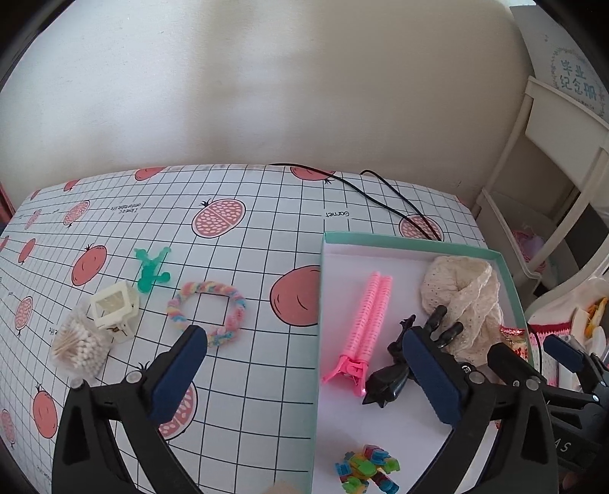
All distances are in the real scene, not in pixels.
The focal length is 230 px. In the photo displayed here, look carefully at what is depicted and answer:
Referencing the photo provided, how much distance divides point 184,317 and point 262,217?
13.3 cm

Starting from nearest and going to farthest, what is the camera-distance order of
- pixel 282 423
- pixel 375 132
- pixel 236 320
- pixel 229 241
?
pixel 282 423
pixel 236 320
pixel 229 241
pixel 375 132

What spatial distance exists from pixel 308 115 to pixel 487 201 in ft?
1.11

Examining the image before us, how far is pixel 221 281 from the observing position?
0.20 meters

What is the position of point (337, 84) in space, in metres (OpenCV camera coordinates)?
(0.047, -0.244, 0.255)

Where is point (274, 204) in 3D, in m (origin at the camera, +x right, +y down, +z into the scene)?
(-0.034, -0.066, 0.264)

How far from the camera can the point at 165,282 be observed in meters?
0.19

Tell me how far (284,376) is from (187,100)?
0.40 m

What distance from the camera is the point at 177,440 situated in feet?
0.37

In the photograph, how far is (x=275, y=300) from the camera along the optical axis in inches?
7.59

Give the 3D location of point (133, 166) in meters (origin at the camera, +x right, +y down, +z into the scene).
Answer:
(-0.348, -0.193, 0.354)

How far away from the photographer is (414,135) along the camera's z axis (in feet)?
0.94

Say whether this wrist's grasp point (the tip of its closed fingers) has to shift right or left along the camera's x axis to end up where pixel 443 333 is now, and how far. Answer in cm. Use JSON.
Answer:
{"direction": "right", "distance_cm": 11.1}

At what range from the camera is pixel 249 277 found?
0.668ft

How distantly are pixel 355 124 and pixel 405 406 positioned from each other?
0.35 m

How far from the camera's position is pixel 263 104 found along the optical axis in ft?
0.95

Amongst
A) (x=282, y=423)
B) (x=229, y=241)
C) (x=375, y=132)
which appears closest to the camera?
(x=282, y=423)

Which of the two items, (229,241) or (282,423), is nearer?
(282,423)

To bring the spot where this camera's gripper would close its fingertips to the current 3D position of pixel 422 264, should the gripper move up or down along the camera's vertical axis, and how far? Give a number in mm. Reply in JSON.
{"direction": "up", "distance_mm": 31}

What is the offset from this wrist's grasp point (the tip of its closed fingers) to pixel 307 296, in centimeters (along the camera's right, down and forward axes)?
(0.4, -0.5, 6.6)

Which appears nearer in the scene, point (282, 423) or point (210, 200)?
point (282, 423)

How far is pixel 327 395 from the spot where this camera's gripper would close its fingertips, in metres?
0.06

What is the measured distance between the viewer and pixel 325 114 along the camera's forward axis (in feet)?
0.97

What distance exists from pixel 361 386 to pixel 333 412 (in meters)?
0.03

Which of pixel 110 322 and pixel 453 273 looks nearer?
pixel 110 322

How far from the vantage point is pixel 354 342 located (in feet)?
0.52

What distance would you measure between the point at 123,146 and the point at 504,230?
0.74 m
